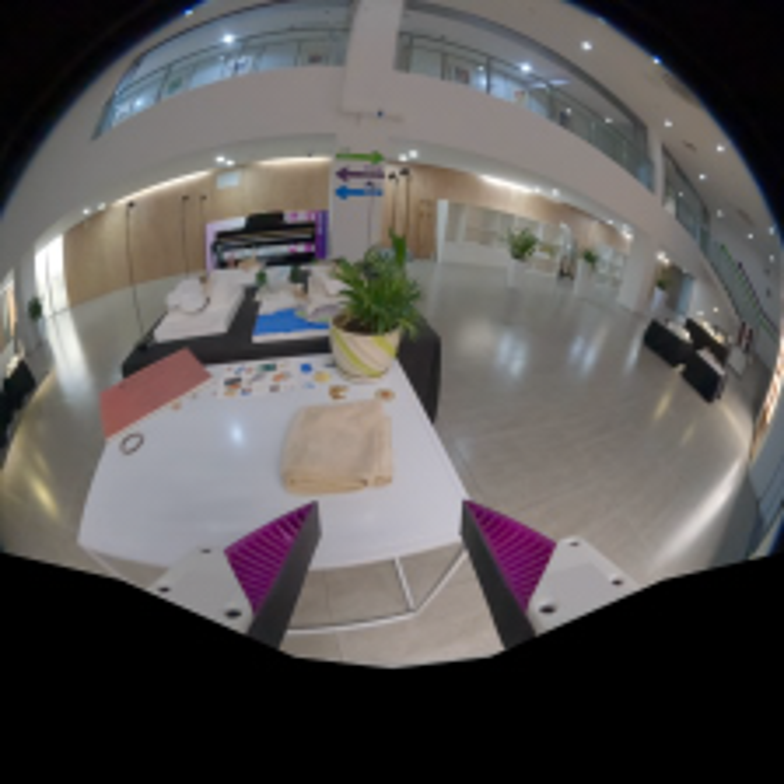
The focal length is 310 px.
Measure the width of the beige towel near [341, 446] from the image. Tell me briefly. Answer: The beige towel near [341, 446]: about 20.1 centimeters.
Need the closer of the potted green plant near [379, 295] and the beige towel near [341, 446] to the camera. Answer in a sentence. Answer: The beige towel is nearer the lens.
